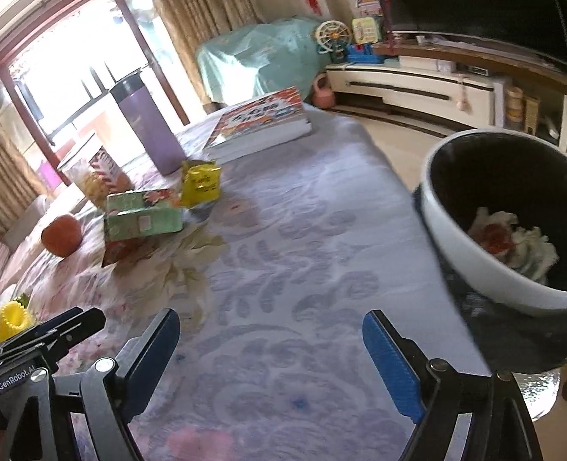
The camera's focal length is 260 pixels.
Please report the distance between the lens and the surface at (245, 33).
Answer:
171 centimeters.
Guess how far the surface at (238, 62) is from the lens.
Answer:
153 centimeters.
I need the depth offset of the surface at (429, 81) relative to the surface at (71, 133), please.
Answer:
-140 centimeters.
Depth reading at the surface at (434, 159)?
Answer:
19 centimeters.
